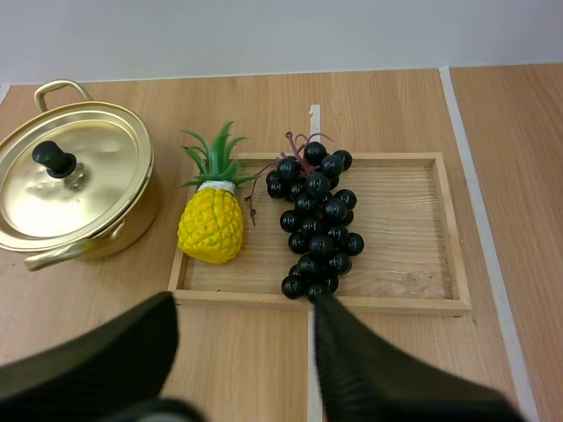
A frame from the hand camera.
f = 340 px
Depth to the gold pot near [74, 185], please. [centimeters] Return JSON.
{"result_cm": 30.8}
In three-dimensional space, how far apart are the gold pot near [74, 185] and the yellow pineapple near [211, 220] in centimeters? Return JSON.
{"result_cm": 13.5}
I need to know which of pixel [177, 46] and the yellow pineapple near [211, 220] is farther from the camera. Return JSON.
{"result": "pixel [177, 46]"}
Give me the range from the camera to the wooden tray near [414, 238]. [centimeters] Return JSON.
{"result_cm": 32.6}
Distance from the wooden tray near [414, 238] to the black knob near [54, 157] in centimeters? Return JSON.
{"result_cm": 33.6}
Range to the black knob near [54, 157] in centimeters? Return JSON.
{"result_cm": 29.6}
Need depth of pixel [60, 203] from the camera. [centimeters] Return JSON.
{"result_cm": 30.2}
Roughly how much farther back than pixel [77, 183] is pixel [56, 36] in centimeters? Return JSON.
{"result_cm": 10.8}
